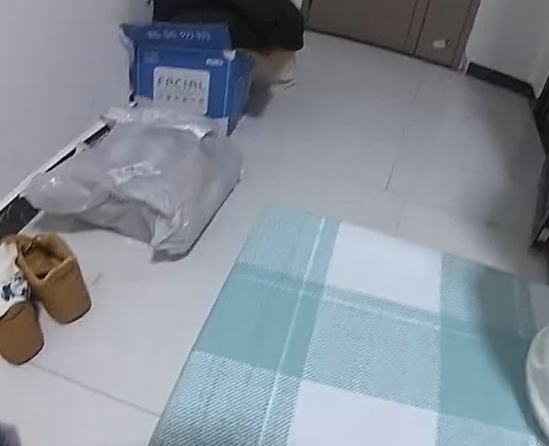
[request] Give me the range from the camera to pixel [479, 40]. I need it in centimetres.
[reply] Approximately 218.8 cm.
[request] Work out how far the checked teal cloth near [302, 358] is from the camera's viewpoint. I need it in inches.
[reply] Close to 9.9 in.
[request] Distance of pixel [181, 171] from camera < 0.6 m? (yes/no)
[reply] No.
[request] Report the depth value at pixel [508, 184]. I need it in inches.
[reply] It's roughly 54.1 in from the lens.
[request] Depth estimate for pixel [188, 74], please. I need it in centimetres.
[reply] The camera is 122.9 cm from pixel [188, 74].
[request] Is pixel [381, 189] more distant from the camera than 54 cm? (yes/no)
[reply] Yes.
